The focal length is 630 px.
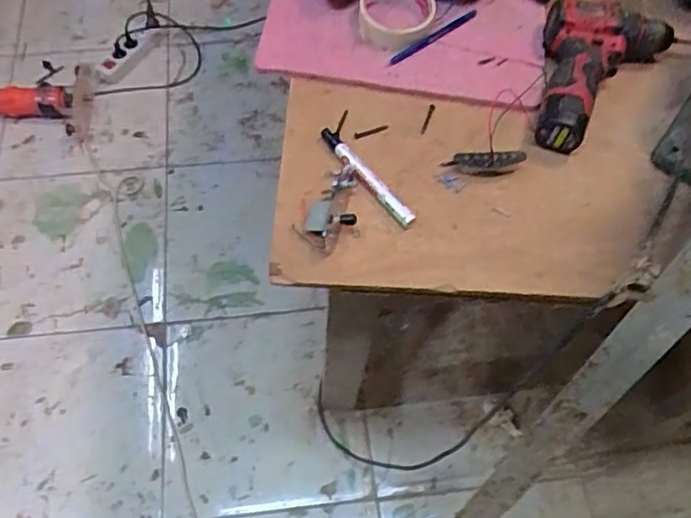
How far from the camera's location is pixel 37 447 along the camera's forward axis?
1.21 metres

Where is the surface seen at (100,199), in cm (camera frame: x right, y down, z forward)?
(-56.3, -13.8, 144.5)

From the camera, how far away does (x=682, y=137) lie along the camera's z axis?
2.192ft

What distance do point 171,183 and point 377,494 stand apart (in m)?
0.82

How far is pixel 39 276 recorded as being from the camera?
1.35 m

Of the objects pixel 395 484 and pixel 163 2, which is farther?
pixel 163 2

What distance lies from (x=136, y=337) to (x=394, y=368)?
21.18 inches

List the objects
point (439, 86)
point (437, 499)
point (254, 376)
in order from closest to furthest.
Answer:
point (439, 86), point (437, 499), point (254, 376)

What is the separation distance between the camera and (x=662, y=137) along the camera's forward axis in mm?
684

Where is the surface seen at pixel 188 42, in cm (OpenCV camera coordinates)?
(-40.6, -55.9, 162.4)

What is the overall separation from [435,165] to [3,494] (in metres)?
1.03

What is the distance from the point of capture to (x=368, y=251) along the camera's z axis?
2.038ft

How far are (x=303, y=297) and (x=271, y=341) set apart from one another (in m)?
0.12

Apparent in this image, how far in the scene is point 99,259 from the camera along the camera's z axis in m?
1.39

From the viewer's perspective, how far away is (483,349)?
1.33 m

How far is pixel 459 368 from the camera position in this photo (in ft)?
4.29

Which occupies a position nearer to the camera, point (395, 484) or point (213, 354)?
point (395, 484)

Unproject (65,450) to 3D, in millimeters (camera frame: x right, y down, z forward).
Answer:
(-535, 367, 1206)

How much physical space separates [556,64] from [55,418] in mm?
1096

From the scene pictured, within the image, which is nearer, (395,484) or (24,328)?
(395,484)

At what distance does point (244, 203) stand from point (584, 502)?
93.8 centimetres

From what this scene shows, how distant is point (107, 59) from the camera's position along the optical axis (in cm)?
156.4

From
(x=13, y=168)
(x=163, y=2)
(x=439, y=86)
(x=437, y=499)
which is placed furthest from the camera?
(x=163, y=2)
